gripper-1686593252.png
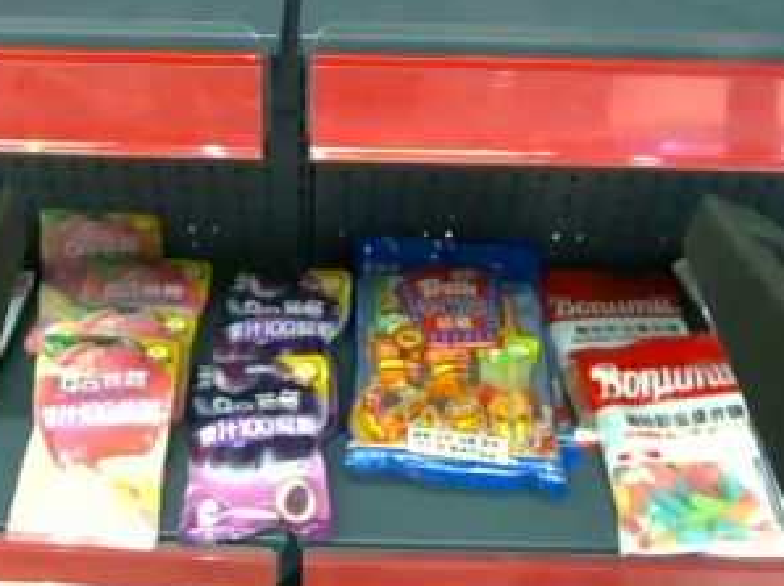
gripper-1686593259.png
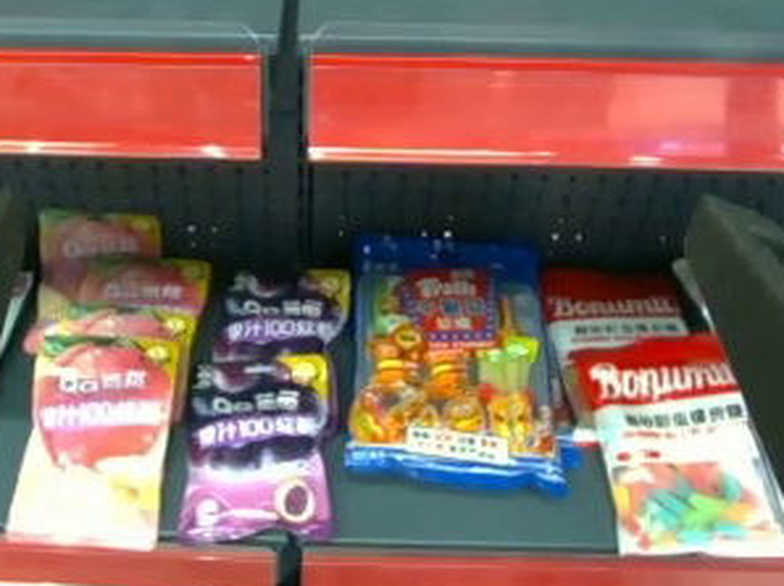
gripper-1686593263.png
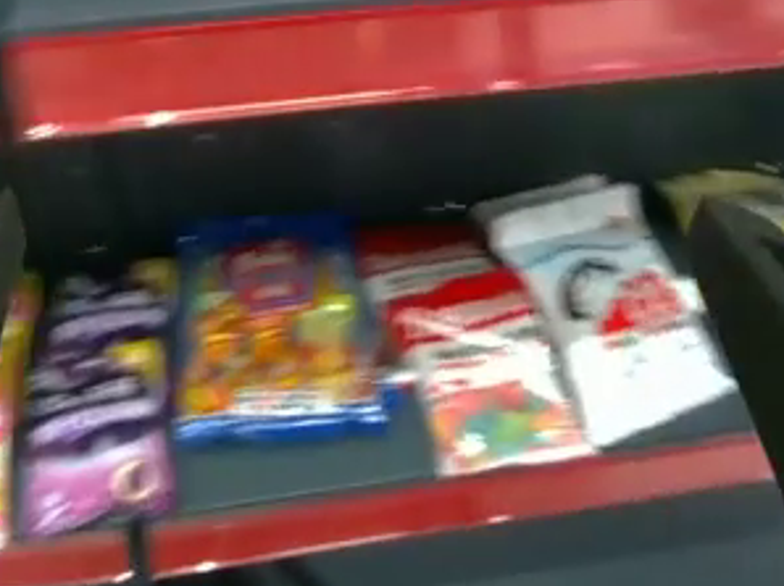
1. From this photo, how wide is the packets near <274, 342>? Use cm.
Around 17.2 cm
